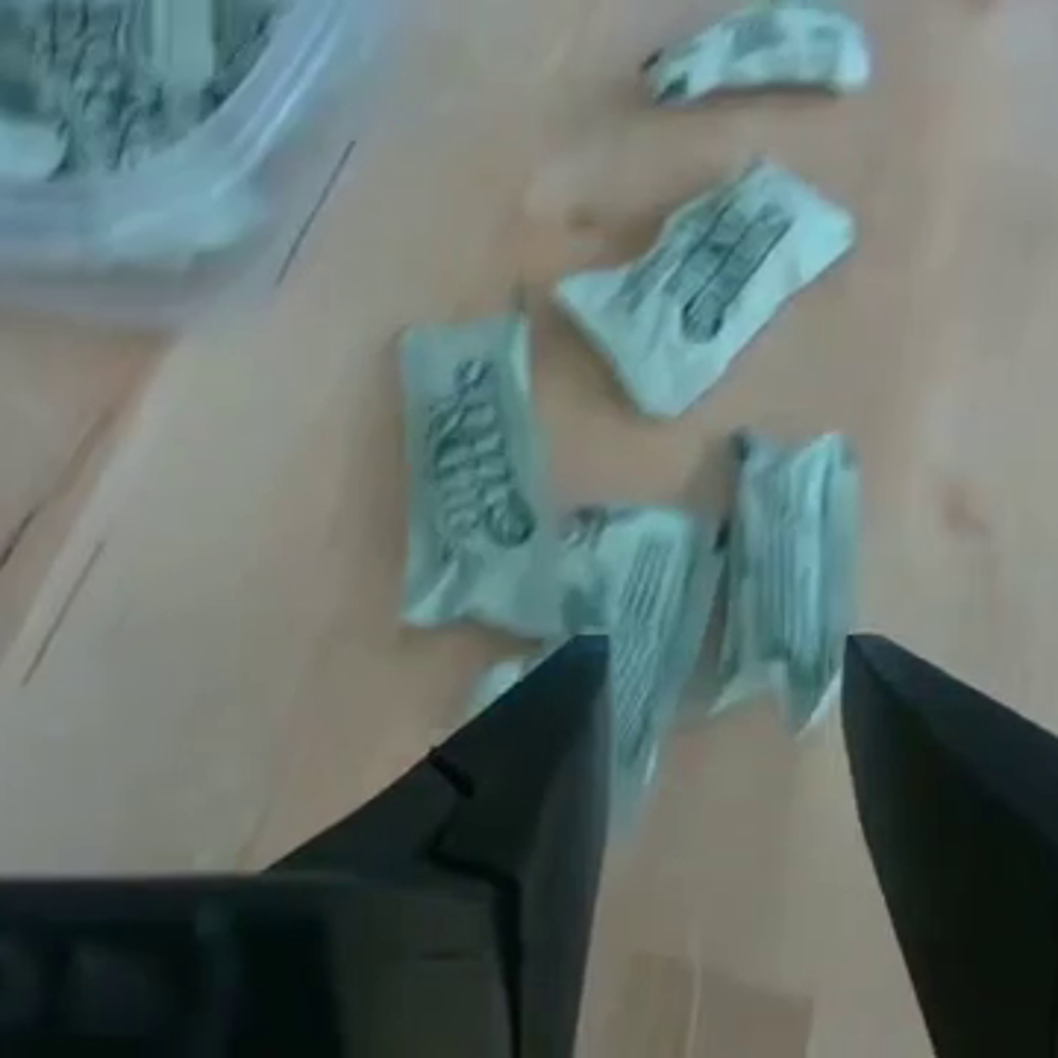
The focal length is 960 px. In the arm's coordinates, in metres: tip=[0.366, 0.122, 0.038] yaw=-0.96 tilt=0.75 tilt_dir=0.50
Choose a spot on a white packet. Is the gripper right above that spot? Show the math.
White packet: at (674, 310)
Spot straight below the gripper: (690, 756)
Offset right in the picture ~ -0.004 m
Offset up in the picture ~ 0.078 m
Picture right, in the arm's axes = (cos(yaw), sin(yaw)) = (cos(-0.96), sin(-0.96)) = (0.574, -0.819)
Picture up, in the arm's axes = (-sin(yaw), cos(yaw)) = (0.819, 0.574)
Move = offset right * picture right + offset up * picture up = -0.004 * (0.574, -0.819) + 0.078 * (0.819, 0.574) = (0.062, 0.048) m
Target = tip + move = (0.366, 0.122) + (0.062, 0.048) = (0.428, 0.170) m
Distance to move = sqrt(0.062**2 + 0.048**2) = 0.078 m
Lined up (within 0.02 m)? 0.078 >= 0.02, so no
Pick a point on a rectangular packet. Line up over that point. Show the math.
Rectangular packet: at (483, 542)
Spot straight below the gripper: (690, 756)
Offset right in the picture ~ -0.035 m
Offset up in the picture ~ 0.030 m
Picture right, in the arm's axes = (cos(yaw), sin(yaw)) = (cos(-0.96), sin(-0.96)) = (0.574, -0.819)
Picture up, in the arm's axes = (-sin(yaw), cos(yaw)) = (0.819, 0.574)
Move = offset right * picture right + offset up * picture up = -0.035 * (0.574, -0.819) + 0.030 * (0.819, 0.574) = (0.004, 0.046) m
Target = tip + move = (0.366, 0.122) + (0.004, 0.046) = (0.370, 0.168) m
Distance to move = sqrt(0.004**2 + 0.046**2) = 0.046 m
Lined up before moving (within 0.02 m)? 0.046 >= 0.02, so no
